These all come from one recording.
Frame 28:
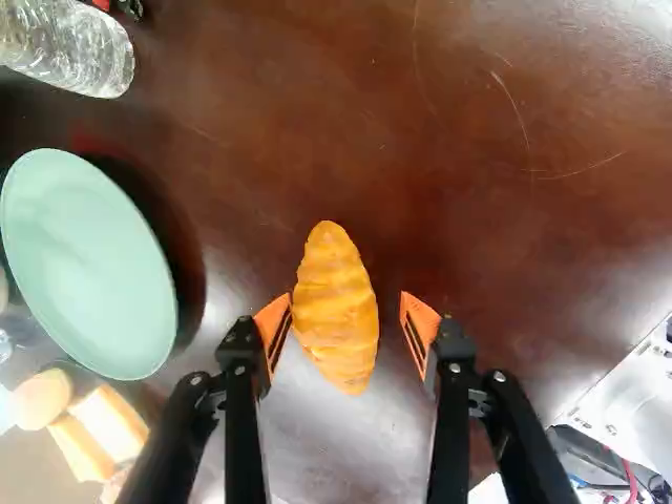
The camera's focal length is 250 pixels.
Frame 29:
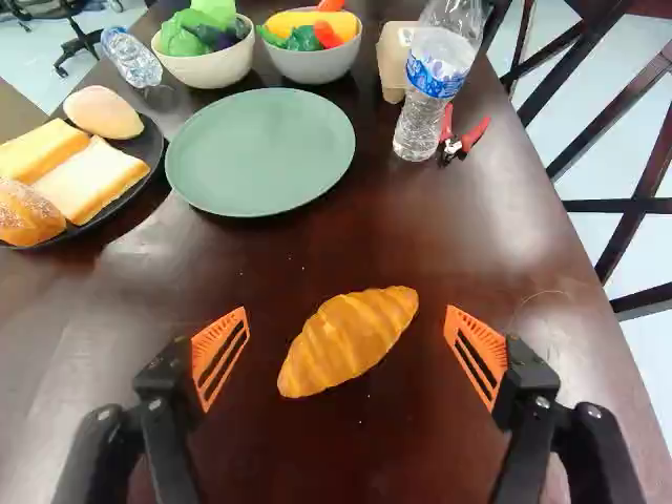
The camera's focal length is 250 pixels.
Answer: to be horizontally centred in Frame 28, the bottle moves right.
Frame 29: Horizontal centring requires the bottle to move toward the left.
